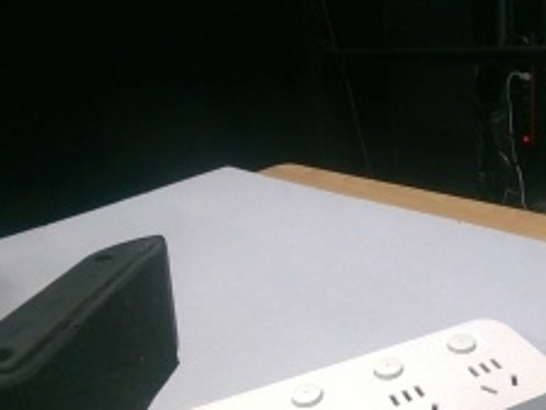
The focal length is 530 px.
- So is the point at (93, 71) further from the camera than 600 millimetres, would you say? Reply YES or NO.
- YES
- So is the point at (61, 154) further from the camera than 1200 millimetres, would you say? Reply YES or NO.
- NO
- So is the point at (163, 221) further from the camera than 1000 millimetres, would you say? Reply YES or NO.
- NO
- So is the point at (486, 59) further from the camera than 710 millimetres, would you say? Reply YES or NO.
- YES
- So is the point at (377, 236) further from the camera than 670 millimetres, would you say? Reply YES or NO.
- NO
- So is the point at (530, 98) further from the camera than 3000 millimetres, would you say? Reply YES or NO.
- NO
